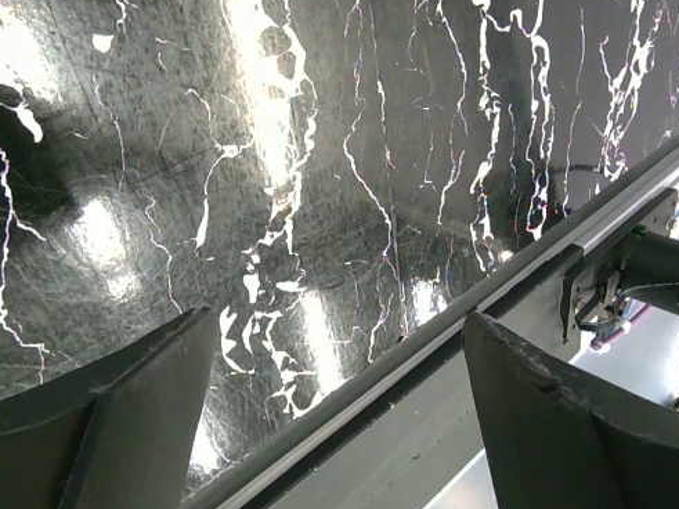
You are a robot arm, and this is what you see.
[INFO] pixel 298,96 → pixel 320,69 length (centimetres): 1.5
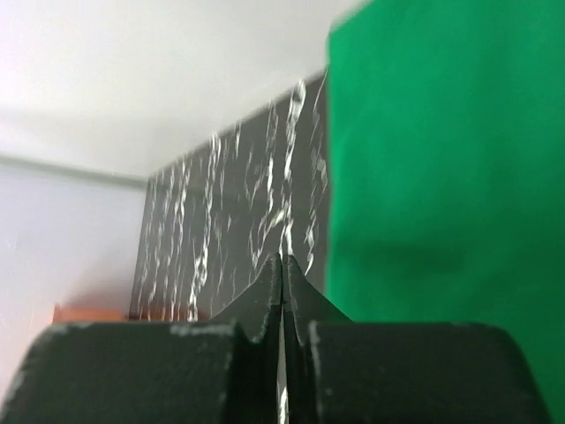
[INFO] pixel 239,20 → pixel 401,57 length (centimetres): 15.3
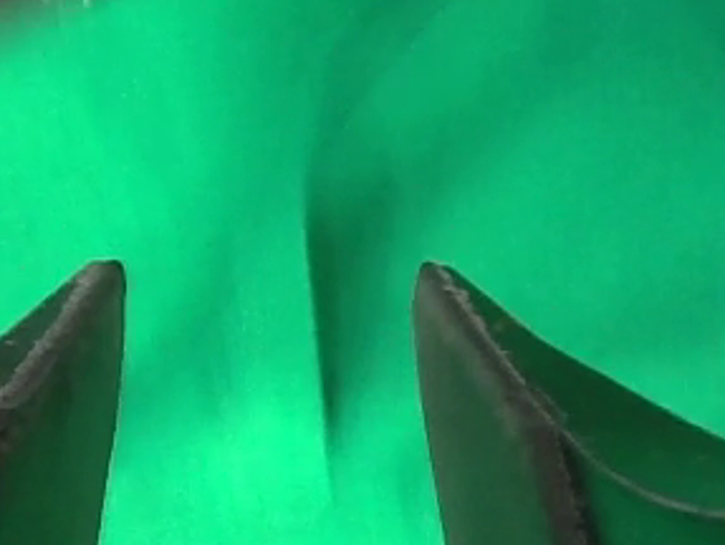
[INFO] pixel 74,314 → pixel 243,162 length (centimetres): 10.0
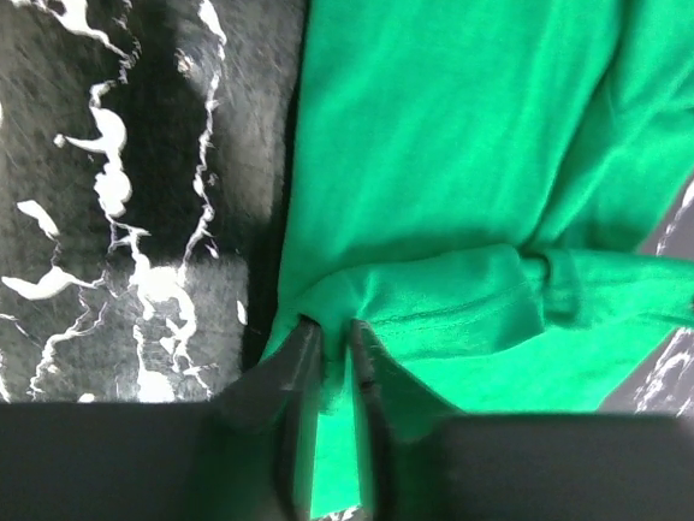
[INFO] pixel 83,295 → pixel 668,71 length (centimetres): 22.0
